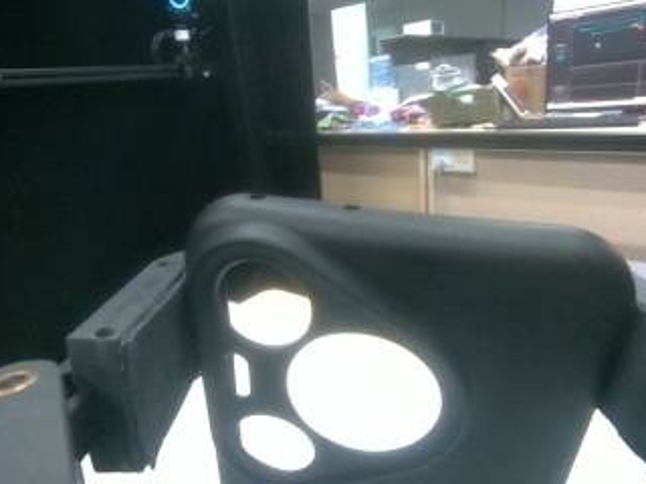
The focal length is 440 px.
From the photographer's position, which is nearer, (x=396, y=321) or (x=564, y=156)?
(x=396, y=321)

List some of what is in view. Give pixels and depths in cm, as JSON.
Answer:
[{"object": "black phone case", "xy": [414, 333], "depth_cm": 7.7}]

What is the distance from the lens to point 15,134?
43.18 inches

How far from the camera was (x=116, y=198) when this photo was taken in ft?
4.307

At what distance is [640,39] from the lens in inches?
56.82

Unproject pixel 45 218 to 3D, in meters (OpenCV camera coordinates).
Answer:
(-0.725, -0.061, 1.170)

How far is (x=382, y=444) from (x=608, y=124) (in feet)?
5.343

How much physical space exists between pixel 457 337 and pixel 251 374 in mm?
40

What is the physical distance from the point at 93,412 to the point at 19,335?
4.354 ft

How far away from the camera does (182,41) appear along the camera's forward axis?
1.335 metres

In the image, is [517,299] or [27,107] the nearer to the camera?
[517,299]

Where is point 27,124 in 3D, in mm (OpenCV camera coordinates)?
(-736, -295, 1114)

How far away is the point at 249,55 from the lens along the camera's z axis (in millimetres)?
1447

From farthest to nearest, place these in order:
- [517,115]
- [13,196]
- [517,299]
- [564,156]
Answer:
[517,115]
[564,156]
[13,196]
[517,299]

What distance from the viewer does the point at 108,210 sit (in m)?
1.296

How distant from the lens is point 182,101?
1.428 metres

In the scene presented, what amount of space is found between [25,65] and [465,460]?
136.6 cm

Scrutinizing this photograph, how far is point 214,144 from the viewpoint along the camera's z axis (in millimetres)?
1541
